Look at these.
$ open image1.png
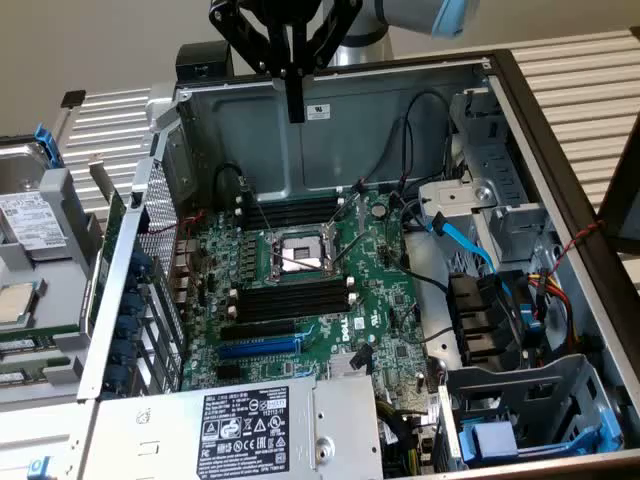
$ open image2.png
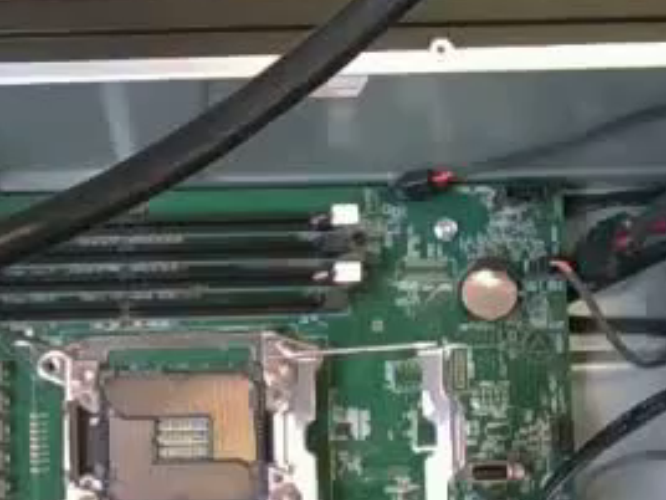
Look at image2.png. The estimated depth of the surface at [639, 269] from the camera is 38.1 centimeters.
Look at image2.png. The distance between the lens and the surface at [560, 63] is 22.5 centimeters.
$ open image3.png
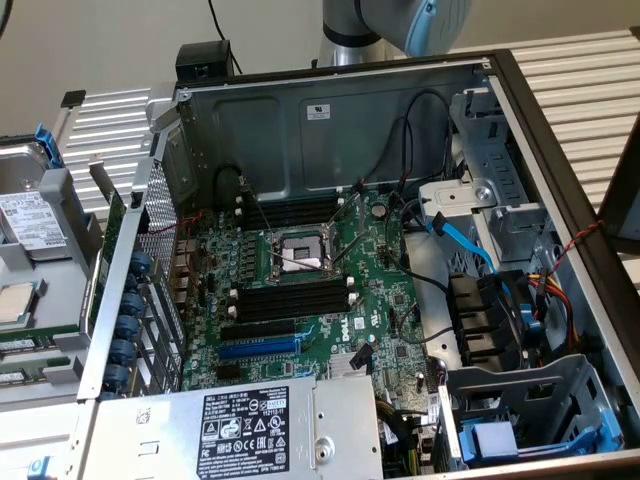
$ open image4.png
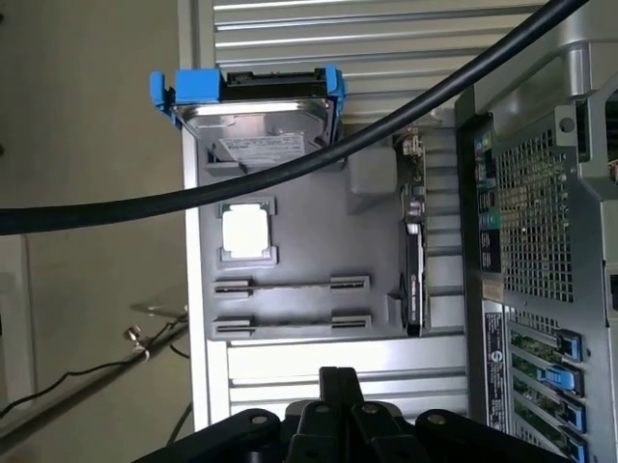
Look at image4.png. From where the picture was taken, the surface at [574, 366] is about 22.7 centimeters away.
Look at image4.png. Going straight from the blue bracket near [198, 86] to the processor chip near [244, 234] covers 16.2 centimeters.
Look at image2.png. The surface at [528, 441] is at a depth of 36.6 centimeters.
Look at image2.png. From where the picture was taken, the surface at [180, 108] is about 27.3 centimeters away.
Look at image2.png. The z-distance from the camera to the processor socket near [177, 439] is 34.6 centimeters.
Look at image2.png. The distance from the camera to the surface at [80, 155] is 33.2 centimeters.
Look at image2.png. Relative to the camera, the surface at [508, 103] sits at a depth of 26.1 centimeters.
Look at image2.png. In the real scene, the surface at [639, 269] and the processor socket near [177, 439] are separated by 18.1 centimeters, point to point.
